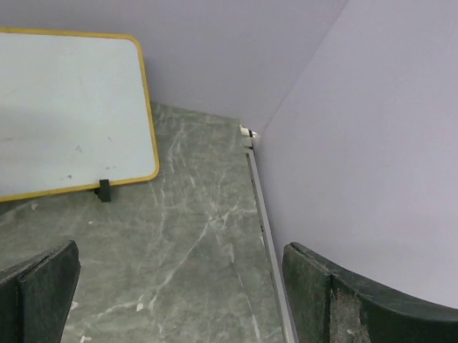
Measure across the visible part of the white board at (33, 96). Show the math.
Real span ~ 21.2 cm
Endpoints: (33, 30), (33, 195)
Apparent span = 195 - 30 = 165 px
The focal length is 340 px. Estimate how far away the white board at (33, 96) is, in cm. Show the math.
Distance = focal length * real span / apparent span = 340 * 21.2 / 165 = 43.7 cm
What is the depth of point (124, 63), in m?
0.491
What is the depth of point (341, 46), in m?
0.488
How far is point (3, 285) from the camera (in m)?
0.097
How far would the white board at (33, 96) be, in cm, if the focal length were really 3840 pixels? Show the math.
Distance = focal length * real span / apparent span = 3840 * 21.2 / 165 = 493.4 cm
